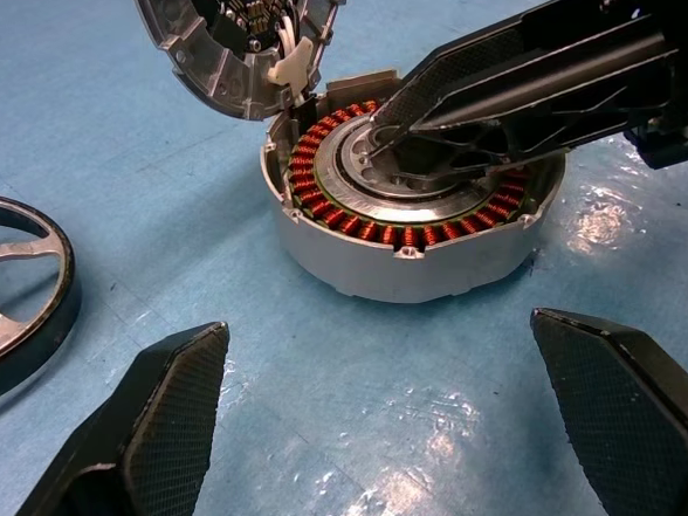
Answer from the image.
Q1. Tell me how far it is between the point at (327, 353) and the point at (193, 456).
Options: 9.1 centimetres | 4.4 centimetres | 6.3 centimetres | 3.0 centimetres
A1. 6.3 centimetres

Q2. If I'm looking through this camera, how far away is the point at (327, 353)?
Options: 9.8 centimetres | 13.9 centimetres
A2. 13.9 centimetres

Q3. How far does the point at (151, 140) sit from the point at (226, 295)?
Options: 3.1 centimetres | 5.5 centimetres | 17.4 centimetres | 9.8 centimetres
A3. 9.8 centimetres

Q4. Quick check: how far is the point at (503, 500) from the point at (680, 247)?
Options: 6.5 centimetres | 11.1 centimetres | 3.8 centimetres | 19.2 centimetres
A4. 11.1 centimetres

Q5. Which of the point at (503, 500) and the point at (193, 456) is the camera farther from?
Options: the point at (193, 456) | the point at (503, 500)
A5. the point at (503, 500)

